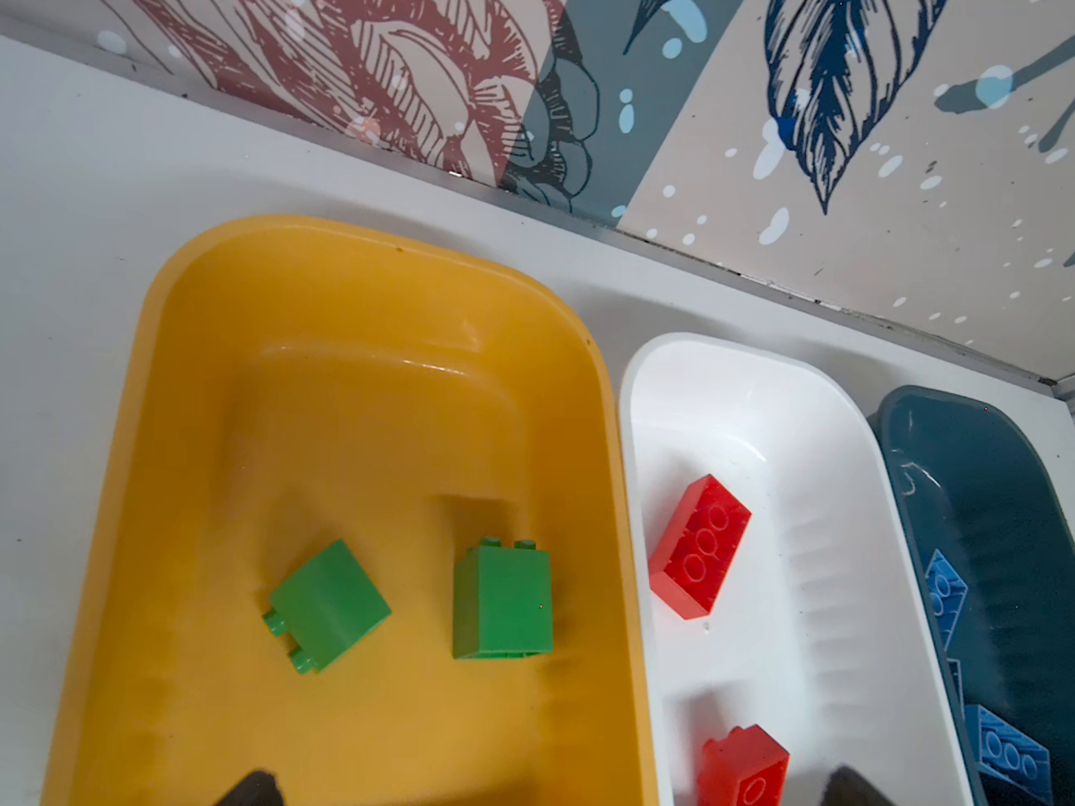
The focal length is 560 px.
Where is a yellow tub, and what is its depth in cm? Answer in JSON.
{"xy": [359, 403], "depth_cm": 25.1}
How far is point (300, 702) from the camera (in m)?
0.206
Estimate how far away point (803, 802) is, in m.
0.284
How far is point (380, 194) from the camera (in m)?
0.299
